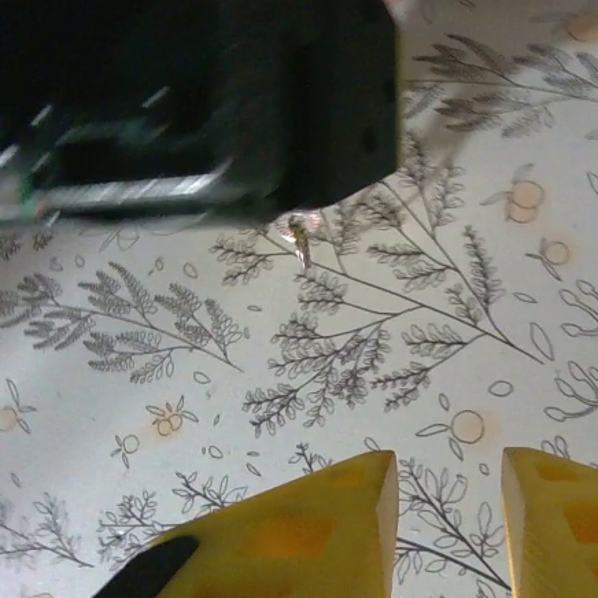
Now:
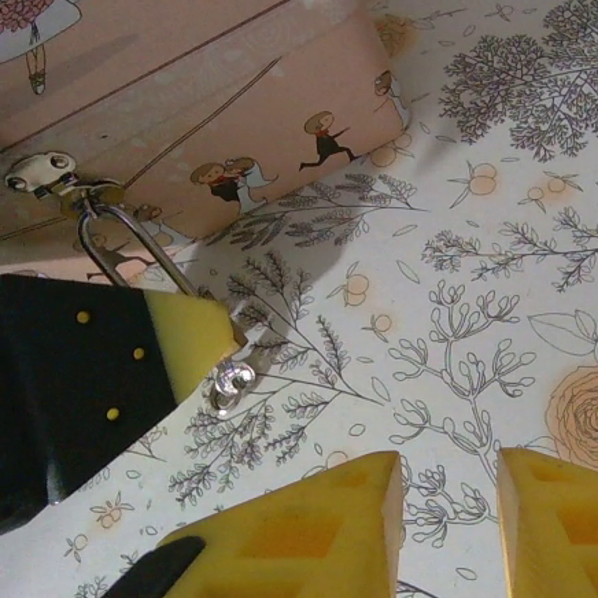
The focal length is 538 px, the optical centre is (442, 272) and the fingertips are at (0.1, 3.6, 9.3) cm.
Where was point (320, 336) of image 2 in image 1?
[465, 254]
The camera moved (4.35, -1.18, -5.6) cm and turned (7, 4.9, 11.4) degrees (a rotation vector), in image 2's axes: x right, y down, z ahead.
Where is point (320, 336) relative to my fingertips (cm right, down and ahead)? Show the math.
Same point in image 1: (465, 254)
Lens distortion: small
With the camera's turn undone = (465, 254) rotated by (-7, -4.9, -11.4) degrees = (422, 320)
Parallax in x = 422 − 320 = 102 px
Pixels from centre = 422 − 442 = -20 px
Depth = (focal length × move right − pixels from centre × move ahead) / parallax = (538 × 4.35 − (-20) × (-5.6)) / 102 = (2340.3 − 112) / 102 = 2228.3 / 102 = 21.8 cm
Right of the camera = (x − centre x) × depth / focal length = (320 − 442) × 21.8 / 538 = -4.9 cm
Down from the camera = (y − centre y) × depth / focal length = (336 − 272) × 21.8 / 538 = 2.6 cm
From the fingertips = (right, down, depth) − fingertips = (-4.9, 2.6, 21.8) − (0.1, 3.6, 9.3) = (-5.0, -1.0, 12.5) cm
Between the fingers? no
